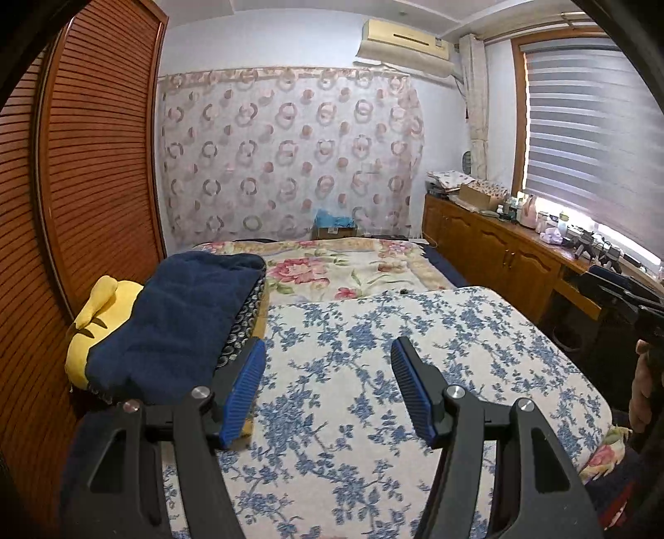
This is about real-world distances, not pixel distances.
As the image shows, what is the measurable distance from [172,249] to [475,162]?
2.84 meters

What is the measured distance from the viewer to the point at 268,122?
5.693ft

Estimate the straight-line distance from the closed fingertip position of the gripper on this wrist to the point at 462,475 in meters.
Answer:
0.10

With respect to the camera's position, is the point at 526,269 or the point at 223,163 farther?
the point at 223,163

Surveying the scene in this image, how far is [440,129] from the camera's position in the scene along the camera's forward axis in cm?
197.1

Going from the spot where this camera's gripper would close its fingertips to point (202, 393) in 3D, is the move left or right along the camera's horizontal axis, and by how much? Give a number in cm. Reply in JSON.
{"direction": "left", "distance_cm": 4.1}

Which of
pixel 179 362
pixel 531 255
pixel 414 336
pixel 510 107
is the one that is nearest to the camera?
pixel 179 362

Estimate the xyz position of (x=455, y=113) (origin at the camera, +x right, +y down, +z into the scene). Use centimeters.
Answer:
(124.1, -159.2, 190.9)

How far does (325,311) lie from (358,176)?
73.87 inches

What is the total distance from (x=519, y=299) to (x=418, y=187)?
1.41 metres

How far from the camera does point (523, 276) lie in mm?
1212

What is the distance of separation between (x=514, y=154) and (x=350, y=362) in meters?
2.16

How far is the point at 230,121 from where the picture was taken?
1.66 meters

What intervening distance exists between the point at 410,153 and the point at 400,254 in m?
1.16

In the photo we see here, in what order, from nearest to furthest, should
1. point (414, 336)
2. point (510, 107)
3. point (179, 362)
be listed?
point (179, 362), point (414, 336), point (510, 107)

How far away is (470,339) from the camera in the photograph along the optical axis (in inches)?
15.37

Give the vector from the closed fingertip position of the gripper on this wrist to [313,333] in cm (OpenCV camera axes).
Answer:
(-2.5, 5.9, 27.4)

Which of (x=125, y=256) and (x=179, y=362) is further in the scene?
(x=125, y=256)

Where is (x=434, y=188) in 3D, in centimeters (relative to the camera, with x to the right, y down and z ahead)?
(95.8, -79.8, 210.1)

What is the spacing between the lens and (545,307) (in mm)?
1041

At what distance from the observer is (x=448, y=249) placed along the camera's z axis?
2.00 metres

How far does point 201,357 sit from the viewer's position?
0.23 metres

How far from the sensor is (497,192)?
63.10 inches

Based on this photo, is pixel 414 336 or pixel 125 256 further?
pixel 125 256

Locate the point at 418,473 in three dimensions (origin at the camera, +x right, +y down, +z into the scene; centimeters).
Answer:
(9.2, 20.6, 19.4)

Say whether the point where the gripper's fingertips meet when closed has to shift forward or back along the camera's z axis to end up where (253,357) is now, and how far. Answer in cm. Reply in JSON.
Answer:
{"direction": "back", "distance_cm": 3.1}

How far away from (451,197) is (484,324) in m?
1.79
